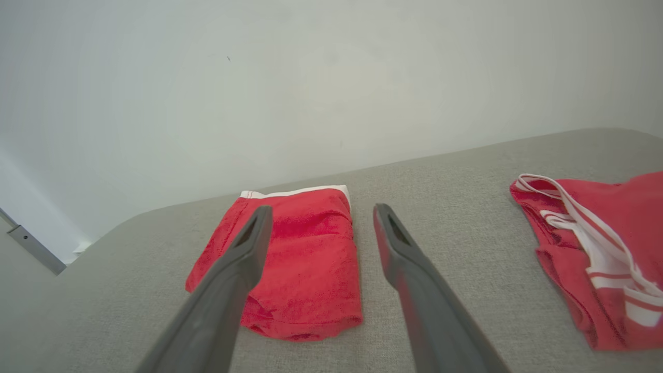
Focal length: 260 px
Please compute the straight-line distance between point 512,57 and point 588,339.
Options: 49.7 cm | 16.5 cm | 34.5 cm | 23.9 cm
49.7 cm
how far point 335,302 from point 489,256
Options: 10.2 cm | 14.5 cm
14.5 cm
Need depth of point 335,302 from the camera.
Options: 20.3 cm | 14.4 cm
20.3 cm
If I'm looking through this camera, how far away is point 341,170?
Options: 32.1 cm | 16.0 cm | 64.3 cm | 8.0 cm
64.3 cm
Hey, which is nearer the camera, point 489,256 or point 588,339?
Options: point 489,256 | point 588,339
point 588,339
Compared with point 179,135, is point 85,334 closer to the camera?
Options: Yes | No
Yes
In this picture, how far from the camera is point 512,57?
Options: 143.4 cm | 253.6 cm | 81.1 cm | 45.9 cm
45.9 cm
